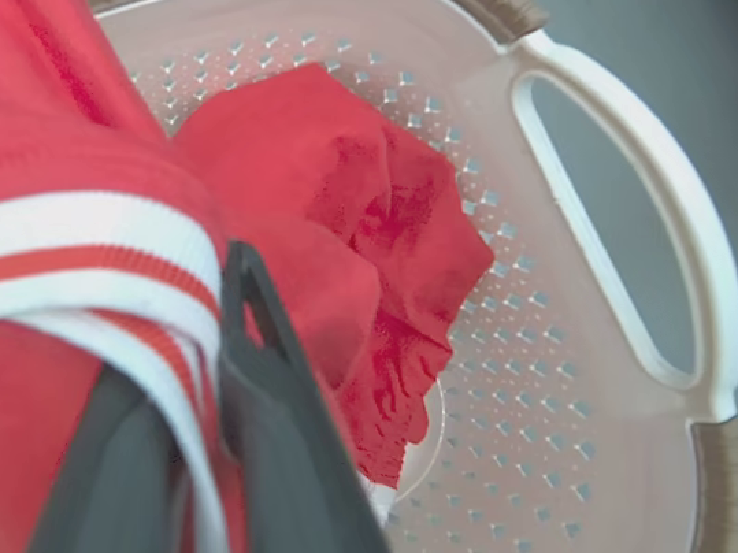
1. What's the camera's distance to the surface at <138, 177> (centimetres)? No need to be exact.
About 9 centimetres from the camera.
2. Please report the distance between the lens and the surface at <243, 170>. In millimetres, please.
Roughly 236 millimetres from the viewpoint.
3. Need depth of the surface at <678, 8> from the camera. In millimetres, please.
It's 389 millimetres away.
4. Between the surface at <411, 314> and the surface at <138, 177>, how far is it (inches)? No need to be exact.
Looks like 7 inches.
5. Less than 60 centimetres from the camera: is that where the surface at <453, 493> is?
yes
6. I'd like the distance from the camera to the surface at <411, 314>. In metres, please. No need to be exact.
Somewhere near 0.27 metres.
